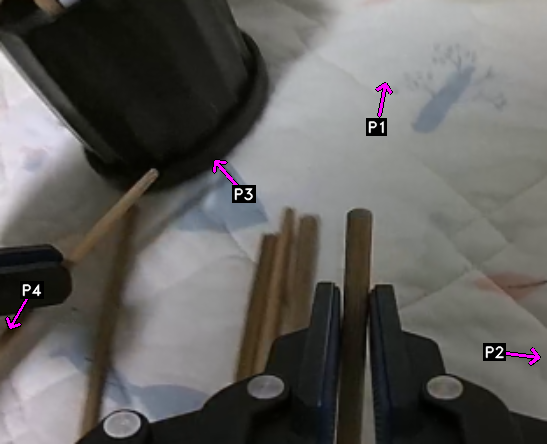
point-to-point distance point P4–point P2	0.249 meters
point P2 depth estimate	0.138 meters
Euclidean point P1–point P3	0.092 meters
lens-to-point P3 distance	0.224 meters
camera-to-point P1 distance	0.214 meters
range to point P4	0.219 meters
